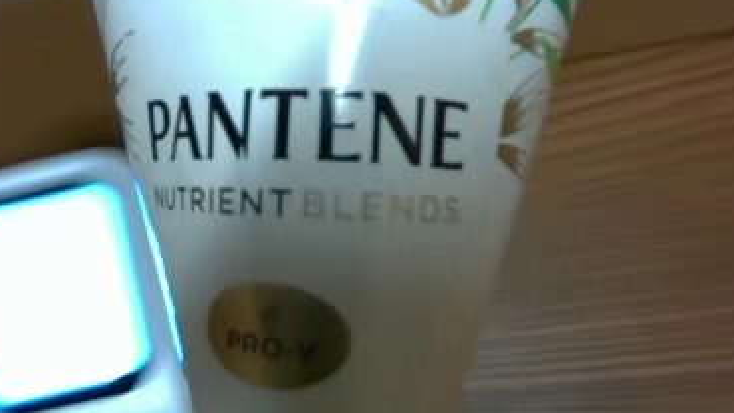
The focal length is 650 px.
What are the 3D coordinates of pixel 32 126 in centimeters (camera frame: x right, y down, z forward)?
(-17.2, -4.1, 31.7)

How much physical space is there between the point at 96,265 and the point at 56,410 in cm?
5.8

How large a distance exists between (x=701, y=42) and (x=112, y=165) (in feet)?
1.021

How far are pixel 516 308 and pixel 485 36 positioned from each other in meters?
0.275

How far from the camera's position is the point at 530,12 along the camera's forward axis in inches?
2.17

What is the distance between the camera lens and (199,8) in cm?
5.1

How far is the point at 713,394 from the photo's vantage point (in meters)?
0.297

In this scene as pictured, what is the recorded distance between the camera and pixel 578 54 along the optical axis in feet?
1.165

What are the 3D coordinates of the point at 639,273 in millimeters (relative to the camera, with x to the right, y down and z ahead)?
(129, 31, 317)

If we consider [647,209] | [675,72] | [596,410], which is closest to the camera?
[596,410]

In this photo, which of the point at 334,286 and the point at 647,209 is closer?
the point at 334,286

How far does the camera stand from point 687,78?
352 millimetres

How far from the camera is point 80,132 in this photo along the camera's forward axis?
1.084ft

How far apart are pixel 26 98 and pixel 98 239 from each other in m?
0.100

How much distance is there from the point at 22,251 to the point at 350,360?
9.21 inches

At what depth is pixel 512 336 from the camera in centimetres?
31.0

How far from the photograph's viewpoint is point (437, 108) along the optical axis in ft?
0.172

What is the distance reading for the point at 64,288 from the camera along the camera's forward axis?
245 millimetres

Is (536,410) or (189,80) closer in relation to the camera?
(189,80)

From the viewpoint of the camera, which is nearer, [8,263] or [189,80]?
[189,80]

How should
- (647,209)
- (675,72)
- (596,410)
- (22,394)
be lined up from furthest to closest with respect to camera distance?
1. (675,72)
2. (647,209)
3. (596,410)
4. (22,394)

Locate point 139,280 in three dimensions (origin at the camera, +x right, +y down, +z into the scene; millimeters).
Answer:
(-90, 29, 249)

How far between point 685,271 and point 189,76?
0.313m
